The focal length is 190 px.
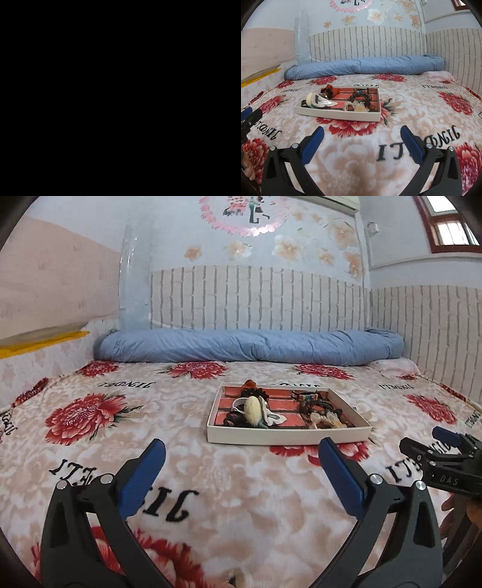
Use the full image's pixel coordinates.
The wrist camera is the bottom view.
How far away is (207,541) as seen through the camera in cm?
14.6

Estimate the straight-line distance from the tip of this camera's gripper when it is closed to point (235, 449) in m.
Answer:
0.190

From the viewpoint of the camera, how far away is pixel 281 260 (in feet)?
3.666

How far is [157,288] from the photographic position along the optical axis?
1128mm

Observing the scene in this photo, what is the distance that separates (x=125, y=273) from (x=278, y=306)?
119.9 centimetres

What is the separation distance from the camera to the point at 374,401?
1.604 ft

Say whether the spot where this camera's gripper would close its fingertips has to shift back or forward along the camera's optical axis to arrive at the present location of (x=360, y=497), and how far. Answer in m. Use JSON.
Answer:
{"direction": "back", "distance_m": 0.074}

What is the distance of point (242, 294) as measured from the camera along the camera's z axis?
1.201m

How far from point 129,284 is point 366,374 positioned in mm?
1684

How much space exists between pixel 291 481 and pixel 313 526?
0.268 ft

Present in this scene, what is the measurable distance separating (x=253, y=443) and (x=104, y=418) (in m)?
0.349

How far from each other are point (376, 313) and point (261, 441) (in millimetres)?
1598

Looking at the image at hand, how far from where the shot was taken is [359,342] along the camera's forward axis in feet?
3.024

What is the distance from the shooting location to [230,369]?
79.1 cm

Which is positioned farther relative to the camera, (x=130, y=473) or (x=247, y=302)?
(x=247, y=302)

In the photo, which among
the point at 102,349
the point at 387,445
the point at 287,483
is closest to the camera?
the point at 287,483

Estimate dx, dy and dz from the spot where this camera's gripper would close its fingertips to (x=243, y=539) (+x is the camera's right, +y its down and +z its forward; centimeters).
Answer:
(0.4, 12.7, 2.1)

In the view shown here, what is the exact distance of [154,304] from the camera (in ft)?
3.839

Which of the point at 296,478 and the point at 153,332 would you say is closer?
the point at 296,478

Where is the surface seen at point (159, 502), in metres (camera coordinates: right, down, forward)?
(-0.103, 0.144, 0.186)

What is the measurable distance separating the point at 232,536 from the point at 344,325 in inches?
62.77

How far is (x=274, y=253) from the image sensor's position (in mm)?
1095

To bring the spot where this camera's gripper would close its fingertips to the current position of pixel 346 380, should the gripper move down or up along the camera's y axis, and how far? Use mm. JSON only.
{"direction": "up", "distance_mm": 64}

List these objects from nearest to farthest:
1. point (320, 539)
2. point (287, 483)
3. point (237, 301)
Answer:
point (320, 539)
point (287, 483)
point (237, 301)

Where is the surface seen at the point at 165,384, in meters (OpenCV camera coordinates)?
(-0.255, -0.014, 0.592)

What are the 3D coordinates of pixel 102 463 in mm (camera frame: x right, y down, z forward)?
(-228, 123, 224)

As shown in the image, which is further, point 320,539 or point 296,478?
point 296,478
